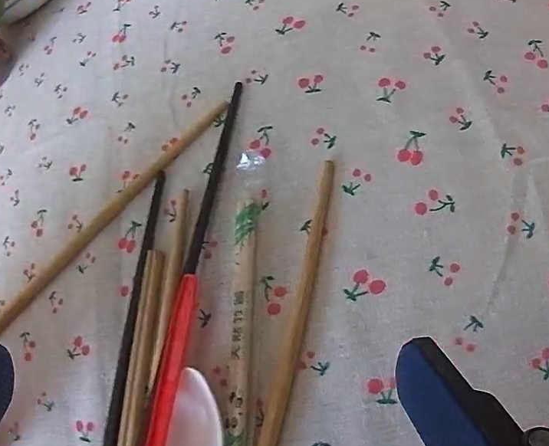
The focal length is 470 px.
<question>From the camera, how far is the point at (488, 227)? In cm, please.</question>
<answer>About 18.6 centimetres</answer>
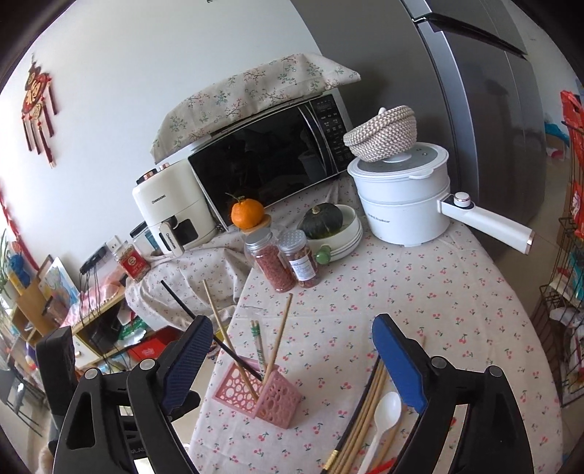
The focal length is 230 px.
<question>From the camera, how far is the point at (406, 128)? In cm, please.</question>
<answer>About 34.7 centimetres</answer>
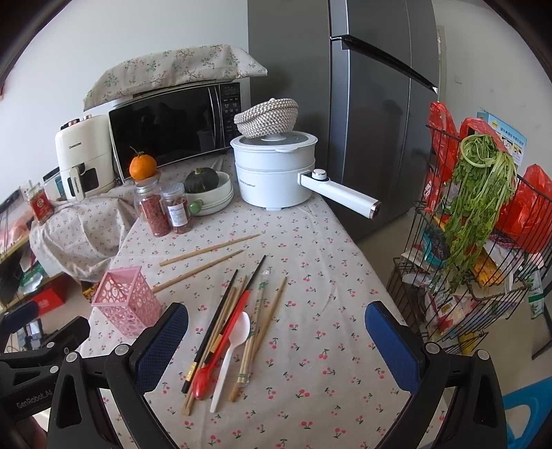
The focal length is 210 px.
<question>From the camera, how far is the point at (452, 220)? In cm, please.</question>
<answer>About 22.6 centimetres</answer>
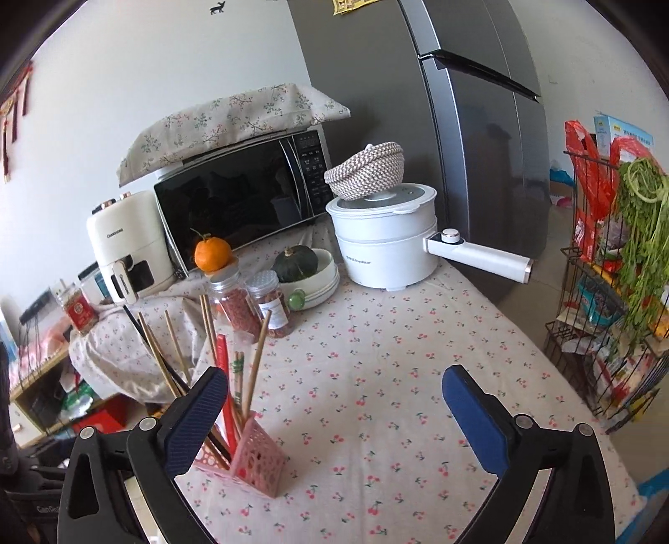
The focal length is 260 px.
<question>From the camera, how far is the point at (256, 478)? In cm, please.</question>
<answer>About 20.5 centimetres</answer>
